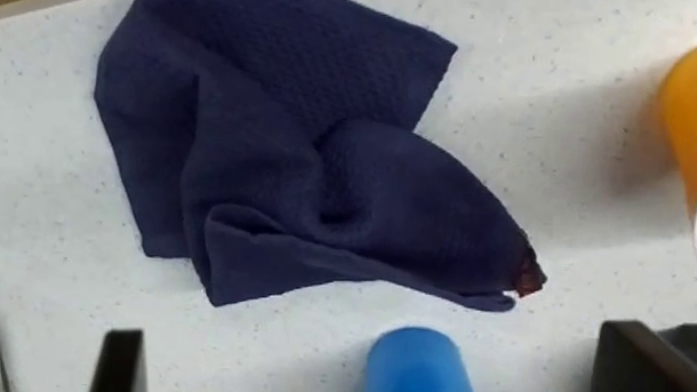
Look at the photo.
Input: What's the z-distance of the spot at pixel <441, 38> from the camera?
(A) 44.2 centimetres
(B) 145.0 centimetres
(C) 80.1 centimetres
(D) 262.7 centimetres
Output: A
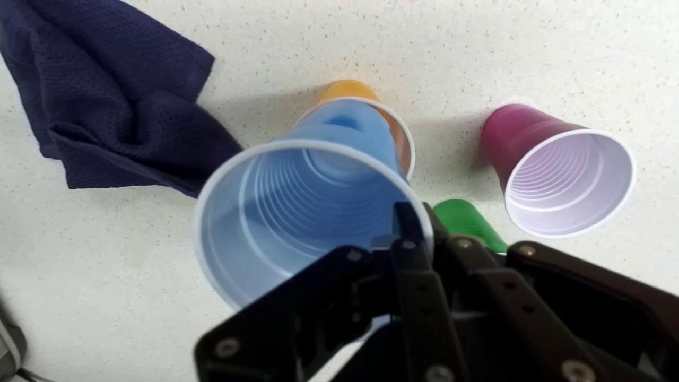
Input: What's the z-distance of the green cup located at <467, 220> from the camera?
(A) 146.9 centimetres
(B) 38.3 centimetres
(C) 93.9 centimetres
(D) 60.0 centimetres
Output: B
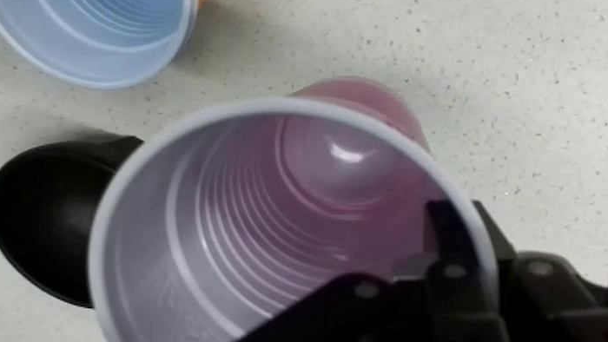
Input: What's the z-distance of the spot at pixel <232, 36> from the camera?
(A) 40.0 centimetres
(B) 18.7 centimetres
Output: A
